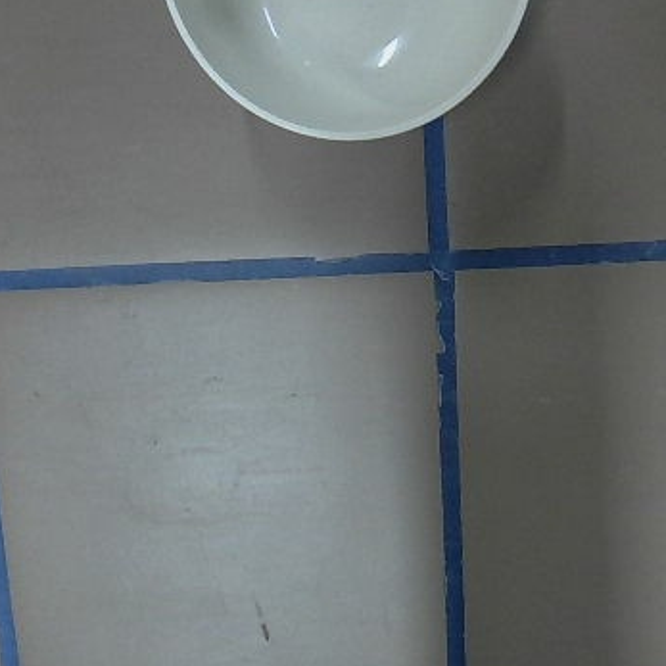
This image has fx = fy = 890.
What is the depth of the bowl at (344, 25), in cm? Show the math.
Real span ≈ 13.8 cm
Opposite edges: (177, 27), (517, 27)
Apparent span = 517 − 177 = 340 px
Distance from the camera = focal length × real span / apparent span = 890 × 13.8 / 340 = 36.1 cm
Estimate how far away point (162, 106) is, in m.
0.406
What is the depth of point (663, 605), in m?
0.447
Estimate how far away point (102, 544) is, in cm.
43.6
